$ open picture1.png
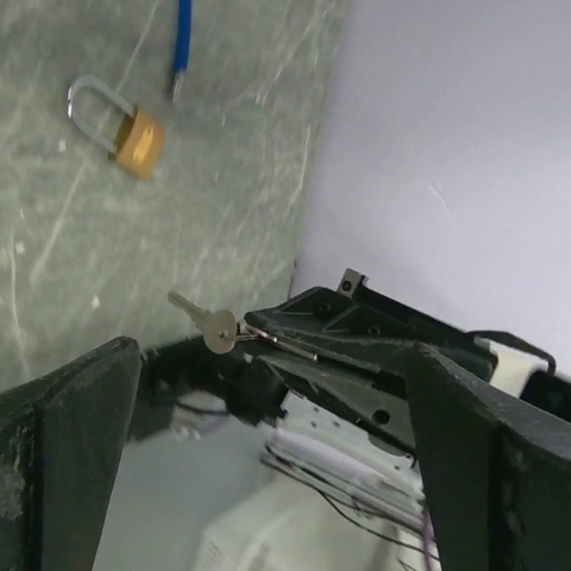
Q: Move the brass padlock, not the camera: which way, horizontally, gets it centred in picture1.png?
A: Right.
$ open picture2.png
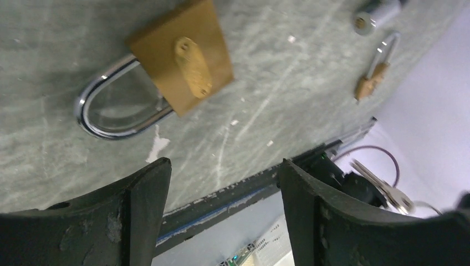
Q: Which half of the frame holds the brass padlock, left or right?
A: Right.
